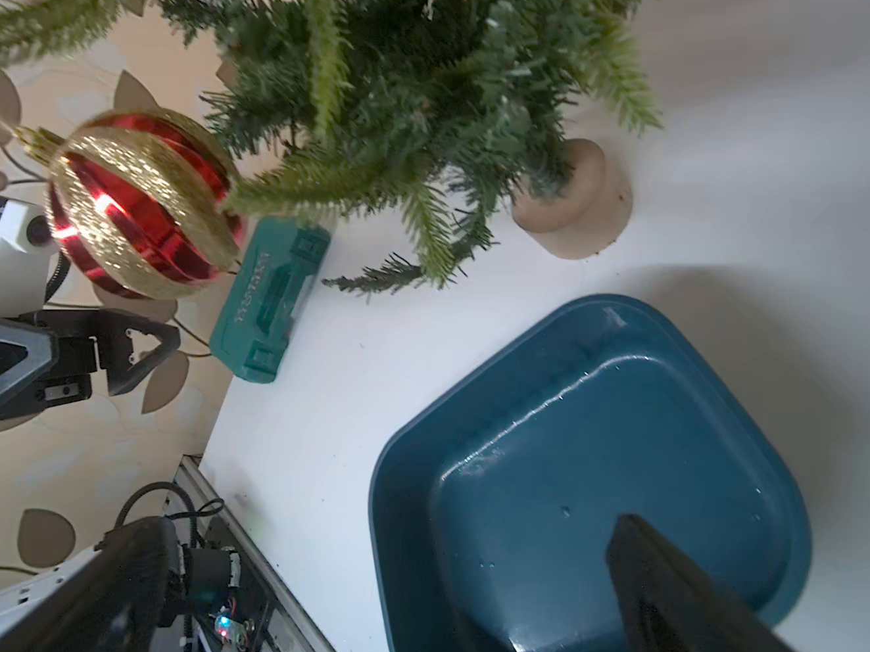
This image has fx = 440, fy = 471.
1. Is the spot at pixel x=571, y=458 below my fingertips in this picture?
no
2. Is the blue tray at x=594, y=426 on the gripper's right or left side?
right
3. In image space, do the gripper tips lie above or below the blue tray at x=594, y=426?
below
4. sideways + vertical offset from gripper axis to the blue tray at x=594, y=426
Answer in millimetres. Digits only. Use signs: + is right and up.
(146, -123)
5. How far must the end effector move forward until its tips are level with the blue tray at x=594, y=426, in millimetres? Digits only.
172
